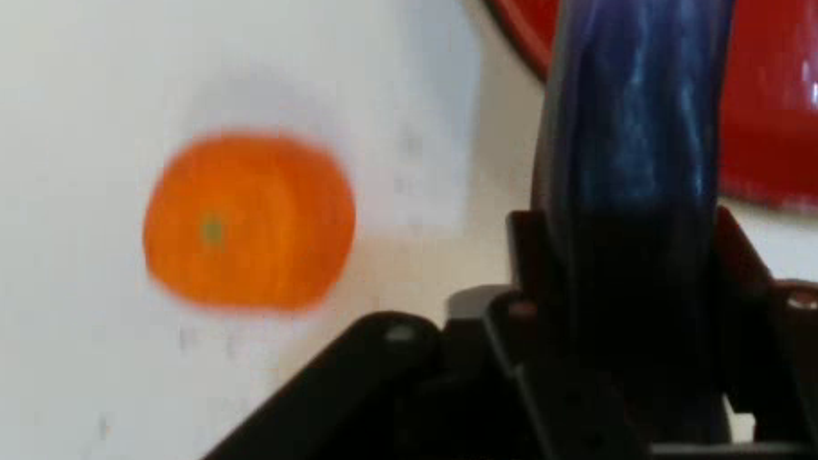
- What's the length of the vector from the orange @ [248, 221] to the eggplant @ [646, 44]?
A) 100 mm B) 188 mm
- B
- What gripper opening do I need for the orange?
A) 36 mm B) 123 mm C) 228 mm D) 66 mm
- D
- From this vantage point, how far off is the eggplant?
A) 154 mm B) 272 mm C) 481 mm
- A
